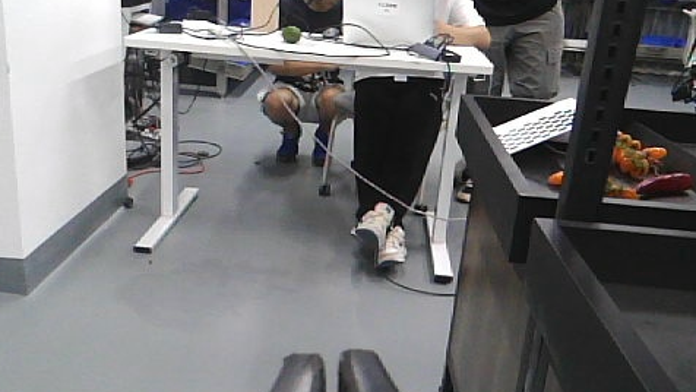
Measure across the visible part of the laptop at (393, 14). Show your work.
Physical span: about 30.5 cm
Opposite edges: (344, 13), (433, 16)
Span in the image = sqrt((433 - 344)^2 + (16 - 13)^2) = 89 px
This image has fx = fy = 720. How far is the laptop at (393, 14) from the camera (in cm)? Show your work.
Distance from the camera = focal length * physical span / span in the image = 720 * 30.5 / 89 = 246.7 cm
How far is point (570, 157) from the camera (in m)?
0.932
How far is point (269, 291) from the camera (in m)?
2.416
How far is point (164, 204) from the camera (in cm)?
284.0
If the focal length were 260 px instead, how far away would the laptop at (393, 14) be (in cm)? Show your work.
Distance from the camera = focal length * physical span / span in the image = 260 * 30.5 / 89 = 89.1 cm
